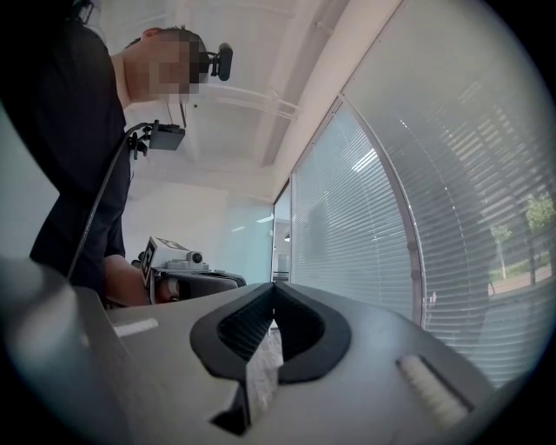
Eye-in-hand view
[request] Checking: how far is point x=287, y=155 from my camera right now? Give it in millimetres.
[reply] Roughly 1710 mm from the viewpoint.
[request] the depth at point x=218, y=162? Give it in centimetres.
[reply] 231.5 cm or so.
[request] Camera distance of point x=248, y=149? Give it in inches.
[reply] Approximately 87.5 in.
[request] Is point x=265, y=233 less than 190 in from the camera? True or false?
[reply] true
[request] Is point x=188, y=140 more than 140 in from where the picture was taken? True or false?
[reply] false
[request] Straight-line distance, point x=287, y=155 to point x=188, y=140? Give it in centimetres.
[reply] My estimate is 163.3 cm.
